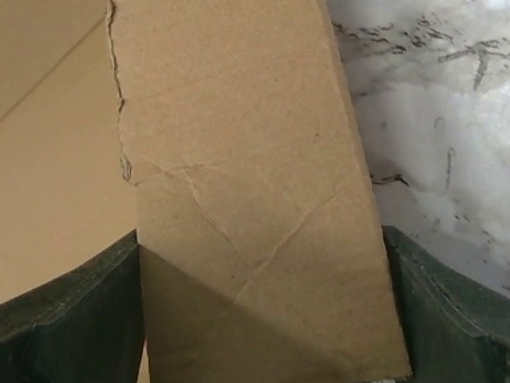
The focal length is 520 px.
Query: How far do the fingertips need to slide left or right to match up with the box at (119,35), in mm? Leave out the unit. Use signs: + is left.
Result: +43
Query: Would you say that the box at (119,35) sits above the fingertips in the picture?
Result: yes
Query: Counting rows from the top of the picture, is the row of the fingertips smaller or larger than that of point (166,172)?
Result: larger
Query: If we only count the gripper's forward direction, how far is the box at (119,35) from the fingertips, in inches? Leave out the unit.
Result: 1.7
